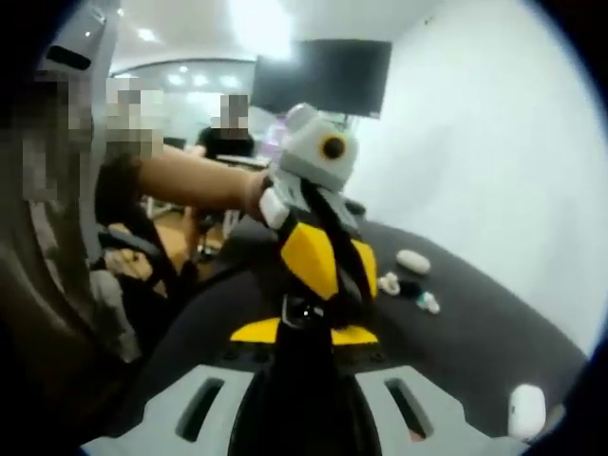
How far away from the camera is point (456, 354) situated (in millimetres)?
109

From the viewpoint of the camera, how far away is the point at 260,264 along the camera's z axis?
0.205 m

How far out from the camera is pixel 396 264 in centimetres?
31.4

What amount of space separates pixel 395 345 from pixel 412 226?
86.7 cm

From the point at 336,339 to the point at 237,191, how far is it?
23.3 cm

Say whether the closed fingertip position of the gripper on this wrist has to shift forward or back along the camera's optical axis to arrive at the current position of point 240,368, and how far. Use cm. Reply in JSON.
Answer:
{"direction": "back", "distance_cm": 6.6}

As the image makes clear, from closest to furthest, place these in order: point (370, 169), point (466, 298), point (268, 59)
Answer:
point (466, 298), point (268, 59), point (370, 169)

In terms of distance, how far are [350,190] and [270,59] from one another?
4.129ft

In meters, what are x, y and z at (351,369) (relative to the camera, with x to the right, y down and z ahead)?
(0.018, 0.055, 0.063)

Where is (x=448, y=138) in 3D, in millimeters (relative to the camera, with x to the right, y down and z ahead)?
(622, -393, 638)

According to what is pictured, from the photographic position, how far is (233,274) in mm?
171

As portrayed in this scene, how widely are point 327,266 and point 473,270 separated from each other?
0.590 metres

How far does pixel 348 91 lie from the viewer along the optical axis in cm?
59.9

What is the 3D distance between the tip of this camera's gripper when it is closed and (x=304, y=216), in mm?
66

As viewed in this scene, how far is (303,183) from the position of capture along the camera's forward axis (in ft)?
0.645

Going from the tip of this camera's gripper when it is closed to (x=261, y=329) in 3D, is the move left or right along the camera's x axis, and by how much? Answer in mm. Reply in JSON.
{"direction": "left", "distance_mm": 33}

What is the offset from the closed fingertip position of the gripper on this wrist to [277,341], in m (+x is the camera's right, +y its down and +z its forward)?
(-0.024, -0.003, -0.045)

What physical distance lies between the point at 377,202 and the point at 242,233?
1.114m

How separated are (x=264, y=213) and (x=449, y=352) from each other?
7.87 inches

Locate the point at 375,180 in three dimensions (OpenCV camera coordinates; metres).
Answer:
(0.481, -0.327, 1.281)

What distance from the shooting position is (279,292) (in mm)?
166

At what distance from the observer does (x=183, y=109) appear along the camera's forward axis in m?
2.139

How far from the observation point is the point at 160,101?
196.4cm

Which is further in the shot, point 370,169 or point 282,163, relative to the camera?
point 370,169

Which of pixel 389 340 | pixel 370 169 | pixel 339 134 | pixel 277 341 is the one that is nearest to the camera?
pixel 277 341

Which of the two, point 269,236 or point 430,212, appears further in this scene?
point 430,212

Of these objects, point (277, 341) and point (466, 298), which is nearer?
point (277, 341)
